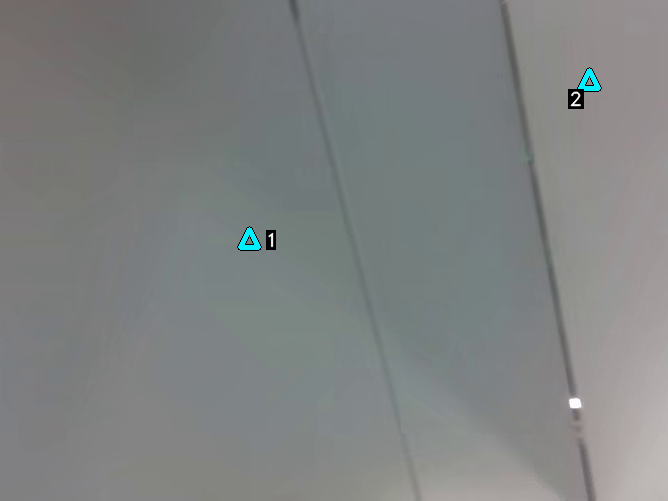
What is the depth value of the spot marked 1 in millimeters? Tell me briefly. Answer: I'd say 558 millimeters.
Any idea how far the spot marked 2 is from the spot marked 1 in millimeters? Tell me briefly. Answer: Looks like 546 millimeters.
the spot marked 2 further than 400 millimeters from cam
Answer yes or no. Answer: Yes
